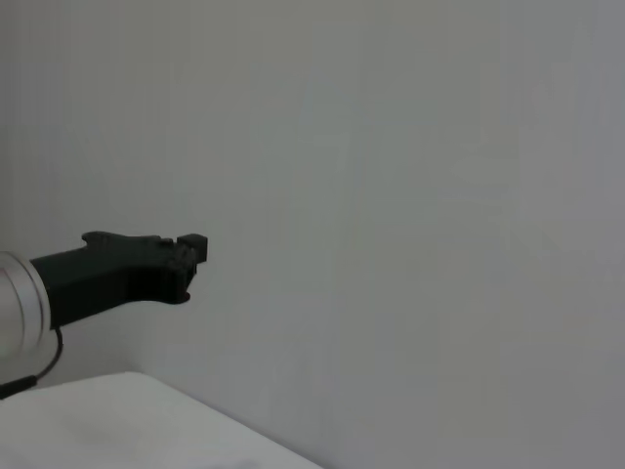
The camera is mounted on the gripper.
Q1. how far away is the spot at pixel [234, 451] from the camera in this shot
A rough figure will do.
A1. Roughly 62 centimetres.

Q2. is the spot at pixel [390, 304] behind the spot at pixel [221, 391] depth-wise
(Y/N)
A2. N

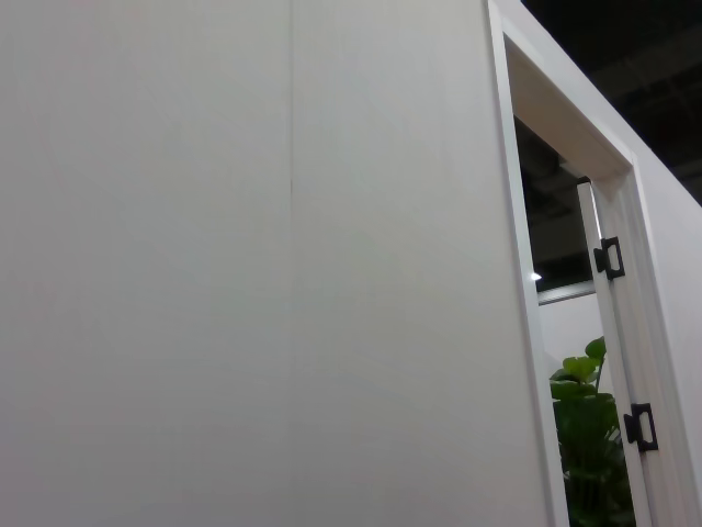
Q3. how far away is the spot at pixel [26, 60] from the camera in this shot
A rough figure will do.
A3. Roughly 52 centimetres.

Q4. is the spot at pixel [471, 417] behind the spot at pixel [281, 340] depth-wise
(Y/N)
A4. Y

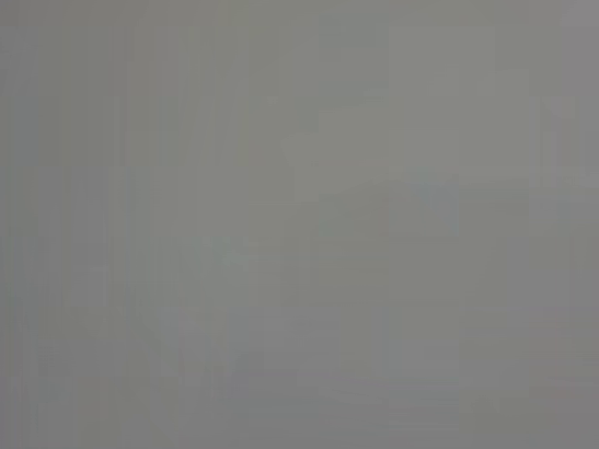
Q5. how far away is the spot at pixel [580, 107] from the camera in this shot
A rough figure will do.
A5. Roughly 33 centimetres.

